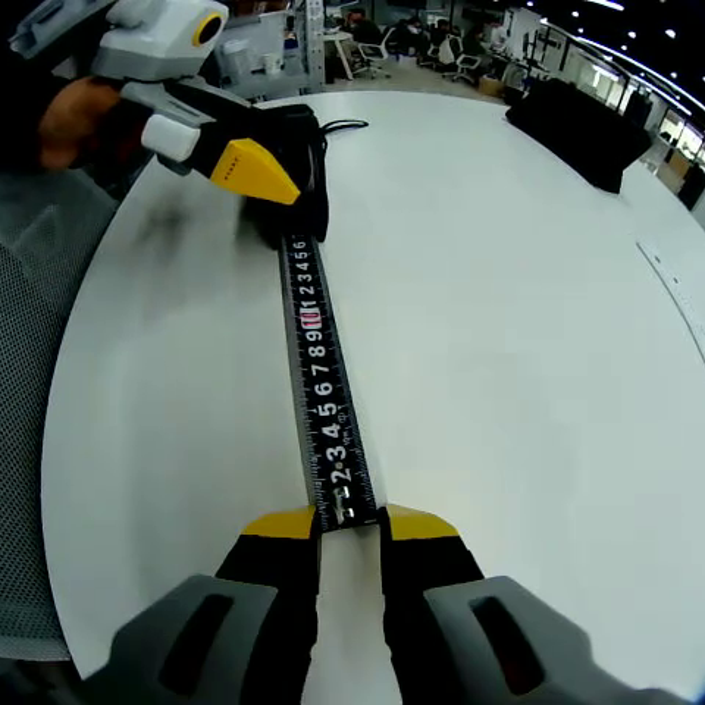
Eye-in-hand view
Question: Does a 0.06 m opening suffice to grasp the tape measure across its width? Answer yes or no.
Answer: Yes.

